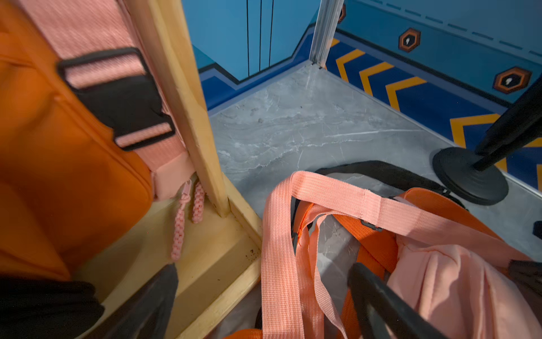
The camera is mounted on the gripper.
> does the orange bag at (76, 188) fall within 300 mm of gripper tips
yep
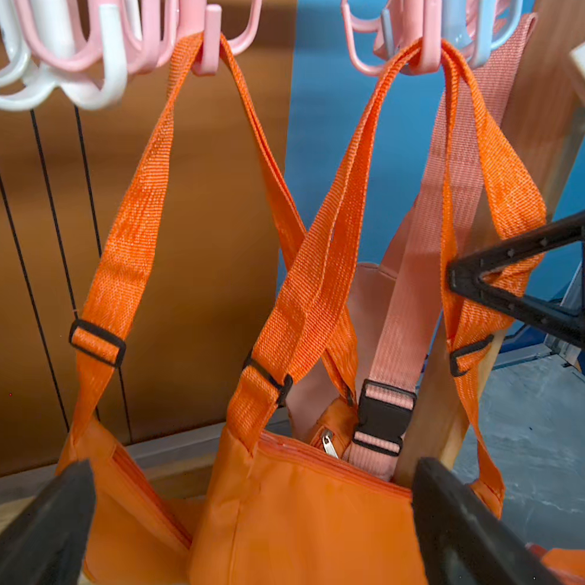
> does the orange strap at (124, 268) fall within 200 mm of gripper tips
yep
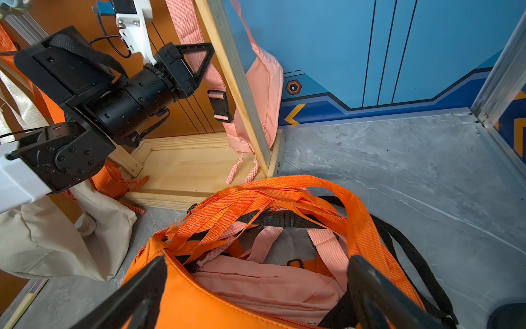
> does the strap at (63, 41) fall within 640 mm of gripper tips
yep
